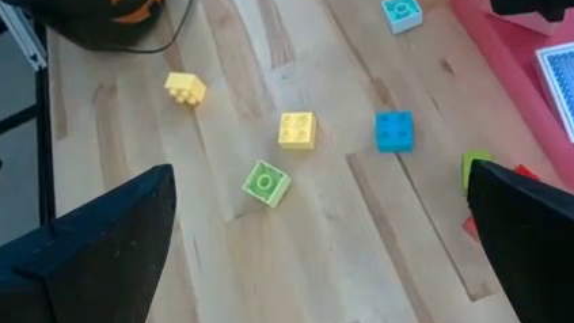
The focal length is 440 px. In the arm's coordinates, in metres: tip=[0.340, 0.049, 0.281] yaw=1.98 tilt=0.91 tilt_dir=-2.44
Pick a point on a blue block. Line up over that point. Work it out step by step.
Blue block: at (394, 122)
Spot straight below the gripper: (429, 298)
Gap right in the image ≈ -0.010 m
Gap up in the image ≈ 0.146 m
Image right, in the arm's axes = (cos(yaw), sin(yaw)) = (cos(1.98), sin(1.98)) = (-0.398, 0.917)
Image up, in the arm's axes = (-sin(yaw), cos(yaw)) = (-0.917, -0.398)
Move = gap right × image right + gap up × image up = -0.010 × (-0.398, 0.917) + 0.146 × (-0.917, -0.398) = (-0.130, -0.067) m
New position = tip + move = (0.340, 0.049) + (-0.130, -0.067) = (0.210, -0.018) m
Distance to move = √((-0.130)² + (-0.067)²) = 0.146 m
Lined up already (within 0.02 m)? 0.146 ≥ 0.02, so no
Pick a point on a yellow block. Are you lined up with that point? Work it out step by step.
Yellow block: at (297, 130)
Spot straight below the gripper: (429, 298)
Gap right in the image ≈ -0.100 m
Gap up in the image ≈ 0.150 m
Image right, in the arm's axes = (cos(yaw), sin(yaw)) = (cos(1.98), sin(1.98)) = (-0.398, 0.917)
Image up, in the arm's axes = (-sin(yaw), cos(yaw)) = (-0.917, -0.398)
Move = gap right × image right + gap up × image up = -0.100 × (-0.398, 0.917) + 0.150 × (-0.917, -0.398) = (-0.098, -0.151) m
New position = tip + move = (0.340, 0.049) + (-0.098, -0.151) = (0.242, -0.102) m
Distance to move = √((-0.098)² + (-0.151)²) = 0.180 m
Lined up (within 0.02 m)? 0.180 ≥ 0.02, so no
